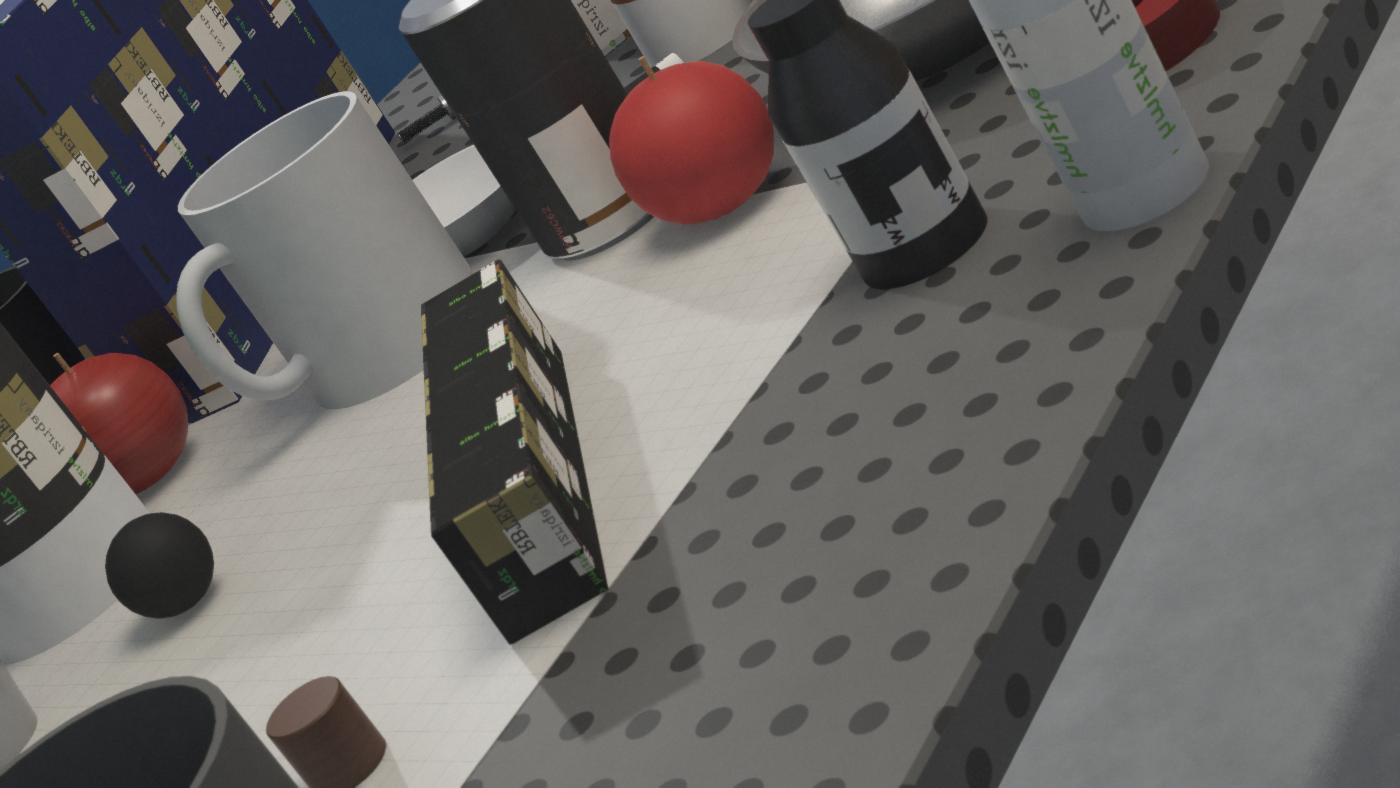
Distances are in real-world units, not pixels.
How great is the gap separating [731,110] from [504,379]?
0.578 ft

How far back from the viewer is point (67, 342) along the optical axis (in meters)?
1.04

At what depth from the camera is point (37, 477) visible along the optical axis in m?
0.84

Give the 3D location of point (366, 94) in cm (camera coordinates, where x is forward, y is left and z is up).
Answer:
(121.9, 18.8, 16.9)

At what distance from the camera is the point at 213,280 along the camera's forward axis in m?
1.01

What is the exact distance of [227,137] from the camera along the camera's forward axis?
1.07 m

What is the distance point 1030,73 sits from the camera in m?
0.66

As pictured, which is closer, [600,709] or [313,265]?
[600,709]

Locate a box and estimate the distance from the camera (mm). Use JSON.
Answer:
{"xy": [506, 456], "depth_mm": 664}

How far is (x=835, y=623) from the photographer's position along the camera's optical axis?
58.3cm

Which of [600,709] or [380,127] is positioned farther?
[380,127]

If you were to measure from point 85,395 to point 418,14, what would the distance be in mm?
220

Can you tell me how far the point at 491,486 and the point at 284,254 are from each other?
0.26 metres

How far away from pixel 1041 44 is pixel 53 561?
1.451 ft

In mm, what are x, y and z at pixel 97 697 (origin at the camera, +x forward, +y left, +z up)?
(797, 222, -112)

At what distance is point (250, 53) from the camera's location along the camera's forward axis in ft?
3.67

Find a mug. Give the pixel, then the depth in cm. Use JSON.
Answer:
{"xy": [318, 255], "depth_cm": 87.3}

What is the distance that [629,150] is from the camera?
0.84 meters

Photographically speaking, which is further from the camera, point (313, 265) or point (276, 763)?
point (313, 265)
